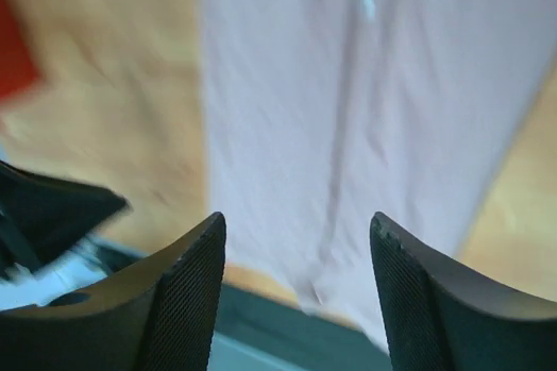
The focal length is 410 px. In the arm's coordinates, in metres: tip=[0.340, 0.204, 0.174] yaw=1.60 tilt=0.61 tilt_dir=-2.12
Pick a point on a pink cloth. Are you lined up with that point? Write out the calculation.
Pink cloth: at (344, 116)
Going straight down, the gripper lands at: (420, 88)
Gap right in the image ≈ -0.051 m
Gap up in the image ≈ -0.031 m
Image right, in the arm's axes = (cos(yaw), sin(yaw)) = (cos(1.60), sin(1.60)) = (-0.029, 1.000)
Image up, in the arm's axes = (-sin(yaw), cos(yaw)) = (-1.000, -0.029)
Move = gap right × image right + gap up × image up = -0.051 × (-0.029, 1.000) + (-0.031) × (-1.000, -0.029) = (0.032, -0.050) m
New position = tip + move = (0.340, 0.204) + (0.032, -0.050) = (0.372, 0.154) m
Length of the move = √(0.032² + (-0.050)²) = 0.059 m
Lined up (within 0.02 m)? 0.059 ≥ 0.02, so no
